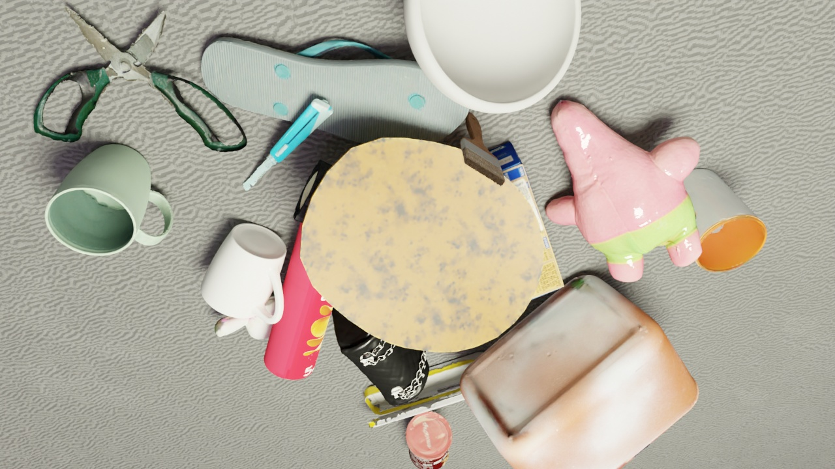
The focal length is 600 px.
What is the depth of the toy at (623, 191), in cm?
68.5
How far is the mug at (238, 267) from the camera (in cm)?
71.1
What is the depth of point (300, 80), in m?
0.58
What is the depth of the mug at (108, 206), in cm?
62.9
